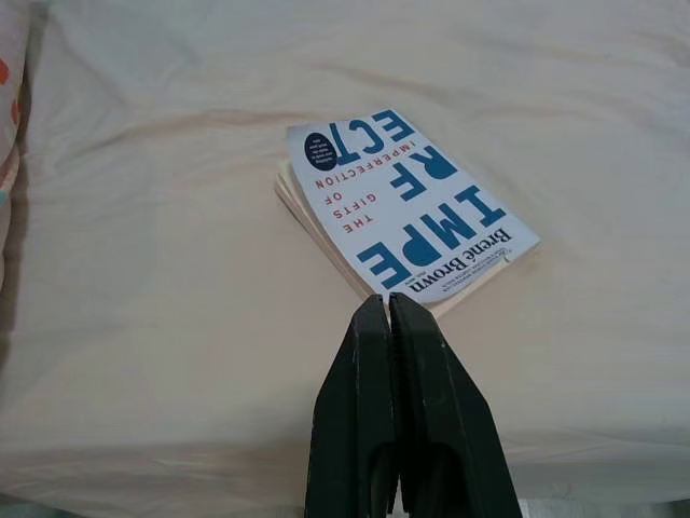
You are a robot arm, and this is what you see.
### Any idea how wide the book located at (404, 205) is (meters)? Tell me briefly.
The book located at (404, 205) has a width of 0.196 meters.

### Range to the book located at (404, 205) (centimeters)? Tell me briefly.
The distance from the camera to the book located at (404, 205) is 36.6 centimeters.

